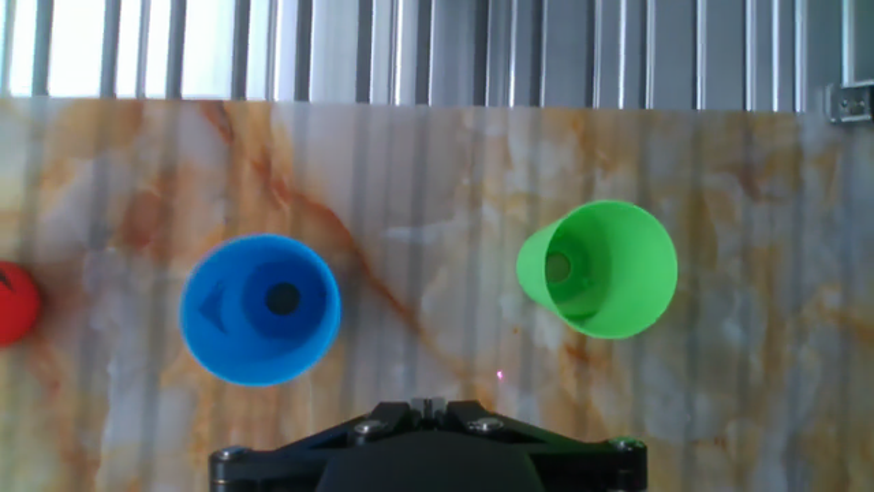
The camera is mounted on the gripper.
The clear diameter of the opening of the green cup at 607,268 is 7.0 cm.
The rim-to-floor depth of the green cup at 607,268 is 9.0 cm.
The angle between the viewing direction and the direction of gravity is 8°.
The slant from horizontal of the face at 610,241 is 85°.
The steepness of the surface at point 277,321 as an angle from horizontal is 4°.
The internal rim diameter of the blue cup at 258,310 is 7.1 cm.
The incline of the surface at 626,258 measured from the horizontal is 85°.
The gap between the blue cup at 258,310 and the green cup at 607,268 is 10.9 cm.
